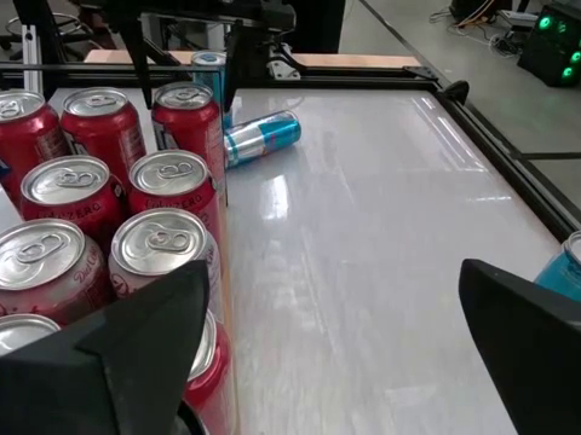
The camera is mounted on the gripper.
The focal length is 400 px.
If the goal is clearance from the red can seen at (16, 127), is the correct sideways move for the gripper right or left?
right
Which way, left or right, should the silver can seen at (164, 239) be dragged across the image to reach the red can seen at (16, 127)?
left
For the silver can seen at (164, 239) to reach the red can seen at (16, 127), which vertical direction in the image does it need to move?
up
